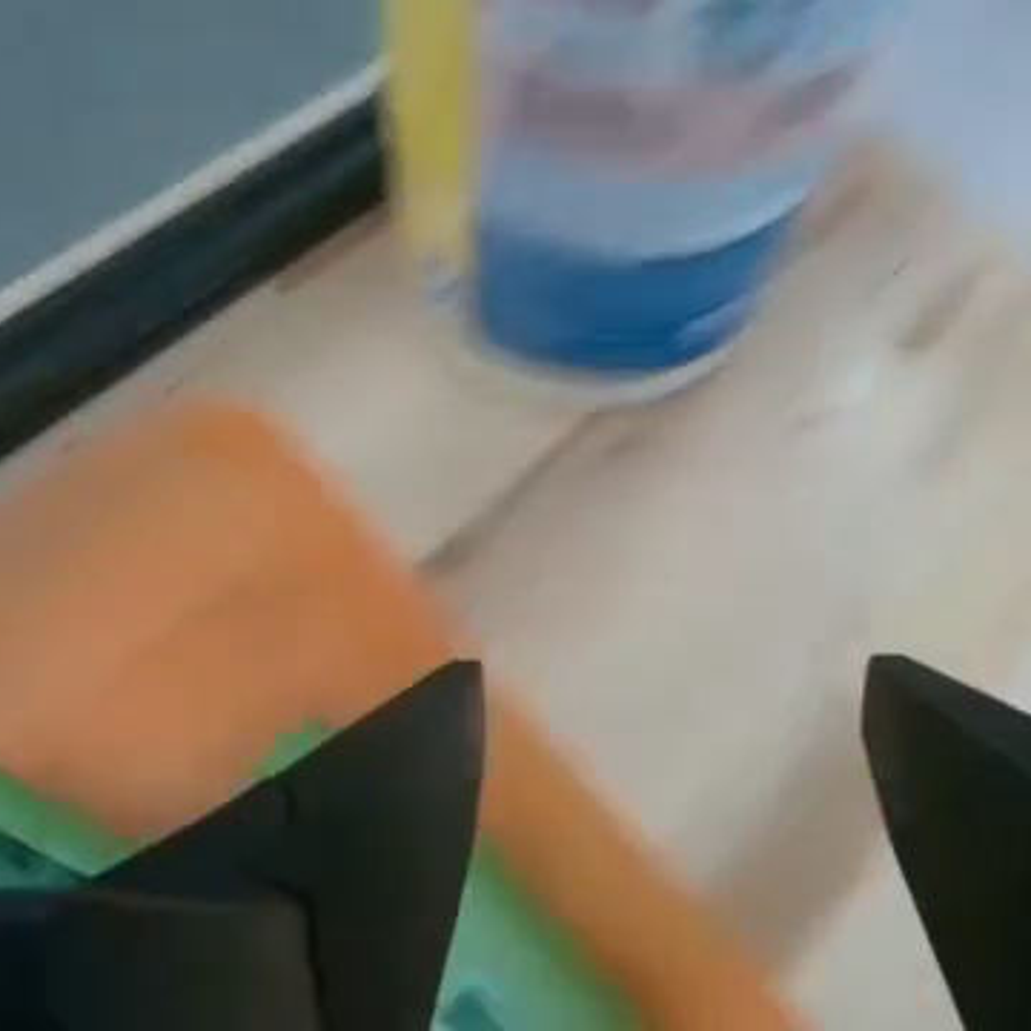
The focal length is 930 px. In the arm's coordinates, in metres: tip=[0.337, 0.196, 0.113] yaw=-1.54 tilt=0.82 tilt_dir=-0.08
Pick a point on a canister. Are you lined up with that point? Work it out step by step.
Canister: at (640, 173)
Spot straight below the gripper: (587, 835)
Error right in the image: about 0.000 m
Error up in the image: about 0.110 m
Image right, in the arm's axes = (cos(yaw), sin(yaw)) = (cos(-1.54), sin(-1.54)) = (0.031, -1.000)
Image up, in the arm's axes = (-sin(yaw), cos(yaw)) = (1.000, 0.031)
Move = error right * image right + error up * image up = 0.000 * (0.031, -1.000) + 0.110 * (1.000, 0.031) = (0.110, 0.003) m
Target = tip + move = (0.337, 0.196) + (0.110, 0.003) = (0.447, 0.199) m
Distance to move = sqrt(0.110^2 + 0.003^2) = 0.110 m
Lined up (within 0.02 m)? 0.110 >= 0.02, so no
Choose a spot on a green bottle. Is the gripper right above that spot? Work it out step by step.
Green bottle: at (21, 843)
Spot straight below the gripper: (587, 835)
Error right in the image: about -0.109 m
Error up in the image: about -0.009 m
Image right, in the arm's axes = (cos(yaw), sin(yaw)) = (cos(-1.54), sin(-1.54)) = (0.031, -1.000)
Image up, in the arm's axes = (-sin(yaw), cos(yaw)) = (1.000, 0.031)
Move = error right * image right + error up * image up = -0.109 * (0.031, -1.000) + (-0.009) * (1.000, 0.031) = (-0.012, 0.109) m
Target = tip + move = (0.337, 0.196) + (-0.012, 0.109) = (0.325, 0.305) m
Distance to move = sqrt((-0.012)^2 + 0.109^2) = 0.110 m
Lined up (within 0.02 m)? 0.110 >= 0.02, so no
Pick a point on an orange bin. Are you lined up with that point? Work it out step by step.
Orange bin: at (110, 631)
Spot straight below the gripper: (587, 835)
Error right in the image: about -0.115 m
Error up in the image: about 0.045 m
Image right, in the arm's axes = (cos(yaw), sin(yaw)) = (cos(-1.54), sin(-1.54)) = (0.031, -1.000)
Image up, in the arm's axes = (-sin(yaw), cos(yaw)) = (1.000, 0.031)
Move = error right * image right + error up * image up = -0.115 * (0.031, -1.000) + 0.045 * (1.000, 0.031) = (0.041, 0.116) m
Target = tip + move = (0.337, 0.196) + (0.041, 0.116) = (0.378, 0.312) m
Distance to move = sqrt(0.041^2 + 0.116^2) = 0.123 m
Lined up (within 0.02 m)? 0.123 >= 0.02, so no
